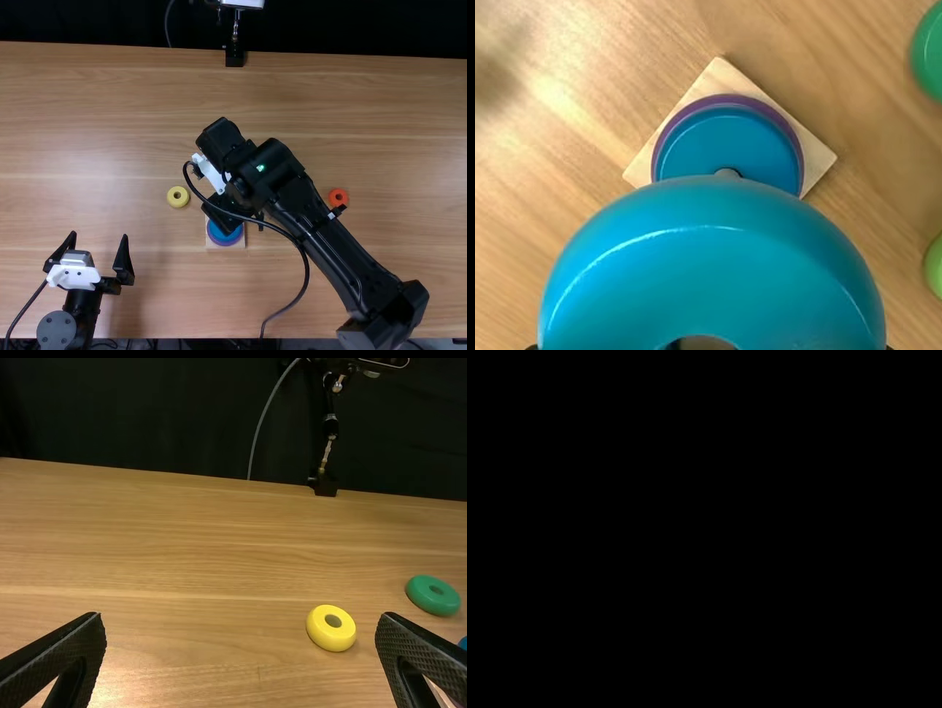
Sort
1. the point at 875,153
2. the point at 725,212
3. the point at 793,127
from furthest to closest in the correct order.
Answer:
the point at 875,153, the point at 793,127, the point at 725,212

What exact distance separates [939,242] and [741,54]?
0.514 feet

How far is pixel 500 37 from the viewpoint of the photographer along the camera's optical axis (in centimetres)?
25.7

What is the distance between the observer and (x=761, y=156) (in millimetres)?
203

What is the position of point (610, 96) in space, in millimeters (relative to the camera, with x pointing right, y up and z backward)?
(-55, 44, -261)

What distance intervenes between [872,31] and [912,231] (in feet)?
0.386

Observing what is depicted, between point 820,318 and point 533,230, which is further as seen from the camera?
point 533,230

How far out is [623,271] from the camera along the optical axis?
2.85 inches

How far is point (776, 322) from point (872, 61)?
210 mm

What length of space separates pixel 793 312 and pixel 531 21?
9.32 inches

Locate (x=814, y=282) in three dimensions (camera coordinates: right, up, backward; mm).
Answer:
(17, -17, -73)

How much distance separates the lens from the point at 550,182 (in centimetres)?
27.4

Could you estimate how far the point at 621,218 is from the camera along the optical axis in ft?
0.251

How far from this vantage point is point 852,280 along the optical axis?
75mm

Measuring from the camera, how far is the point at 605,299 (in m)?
0.074

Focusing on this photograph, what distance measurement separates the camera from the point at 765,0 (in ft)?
0.808

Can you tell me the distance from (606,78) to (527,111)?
2.00 inches

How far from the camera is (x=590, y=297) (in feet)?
0.245

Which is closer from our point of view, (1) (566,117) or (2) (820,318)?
(2) (820,318)

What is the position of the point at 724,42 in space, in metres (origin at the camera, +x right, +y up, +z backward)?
(0.009, 0.072, -0.252)

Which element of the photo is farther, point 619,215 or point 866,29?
point 866,29

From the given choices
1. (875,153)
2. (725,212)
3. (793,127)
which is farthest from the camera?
(875,153)
